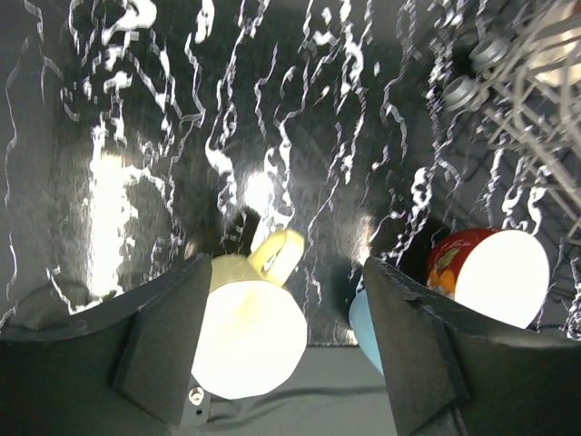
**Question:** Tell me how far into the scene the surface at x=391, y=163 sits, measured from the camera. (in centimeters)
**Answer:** Roughly 37.0 centimeters from the viewpoint.

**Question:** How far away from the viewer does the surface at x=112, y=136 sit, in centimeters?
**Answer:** Approximately 29.3 centimeters.

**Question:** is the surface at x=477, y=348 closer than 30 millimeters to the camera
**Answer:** No.

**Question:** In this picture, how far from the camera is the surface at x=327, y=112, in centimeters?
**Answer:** 34.2 centimeters or so.

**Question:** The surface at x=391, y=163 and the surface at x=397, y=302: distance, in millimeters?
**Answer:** Around 287 millimeters, point to point.

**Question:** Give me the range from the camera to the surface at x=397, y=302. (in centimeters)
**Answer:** Looks like 10.6 centimeters.

